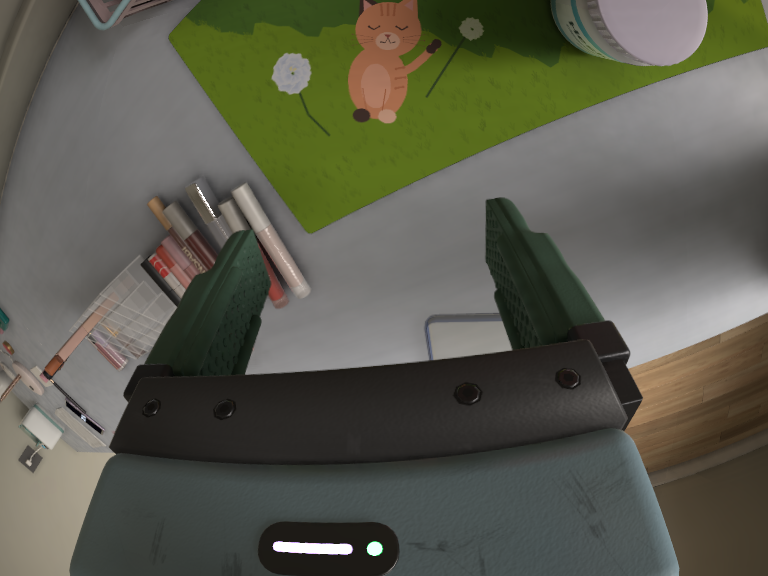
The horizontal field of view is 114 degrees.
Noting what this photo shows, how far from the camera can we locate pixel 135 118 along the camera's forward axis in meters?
0.268

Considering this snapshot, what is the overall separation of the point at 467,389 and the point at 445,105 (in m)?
0.214

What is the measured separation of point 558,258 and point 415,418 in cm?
7.0

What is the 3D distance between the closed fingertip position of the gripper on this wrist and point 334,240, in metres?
0.163

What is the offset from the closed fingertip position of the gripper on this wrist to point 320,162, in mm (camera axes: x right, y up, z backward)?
(-41, 73, -115)

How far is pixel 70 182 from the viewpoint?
32.3 cm

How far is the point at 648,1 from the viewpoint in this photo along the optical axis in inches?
4.01

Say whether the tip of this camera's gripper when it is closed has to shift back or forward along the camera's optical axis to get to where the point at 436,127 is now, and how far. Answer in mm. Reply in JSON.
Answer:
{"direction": "forward", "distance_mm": 85}

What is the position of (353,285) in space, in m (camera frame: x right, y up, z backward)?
(-0.026, 0.002, -0.335)

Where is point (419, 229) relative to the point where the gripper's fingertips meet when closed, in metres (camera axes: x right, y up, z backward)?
(0.032, 0.026, -0.137)

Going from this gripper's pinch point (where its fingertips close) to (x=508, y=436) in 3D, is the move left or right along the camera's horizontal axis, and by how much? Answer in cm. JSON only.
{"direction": "right", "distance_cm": 2.4}

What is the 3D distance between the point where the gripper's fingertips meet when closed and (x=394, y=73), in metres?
0.137

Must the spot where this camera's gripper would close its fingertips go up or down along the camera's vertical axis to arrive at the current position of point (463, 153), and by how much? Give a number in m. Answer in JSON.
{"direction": "up", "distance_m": 0.072}

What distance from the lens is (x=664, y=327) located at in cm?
29.5

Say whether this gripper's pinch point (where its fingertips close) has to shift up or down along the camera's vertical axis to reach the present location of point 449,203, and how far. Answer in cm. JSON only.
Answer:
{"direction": "up", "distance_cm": 4.3}

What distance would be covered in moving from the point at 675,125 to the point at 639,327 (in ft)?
0.608

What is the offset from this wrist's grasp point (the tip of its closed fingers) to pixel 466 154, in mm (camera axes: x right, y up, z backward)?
(60, 71, -92)

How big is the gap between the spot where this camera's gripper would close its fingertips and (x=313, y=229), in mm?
163

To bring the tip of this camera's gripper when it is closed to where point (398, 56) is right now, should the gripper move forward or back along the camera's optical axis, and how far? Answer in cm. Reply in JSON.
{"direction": "forward", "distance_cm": 6.0}

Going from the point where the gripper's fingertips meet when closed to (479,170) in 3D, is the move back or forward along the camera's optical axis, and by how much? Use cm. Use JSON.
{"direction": "forward", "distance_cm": 9.9}
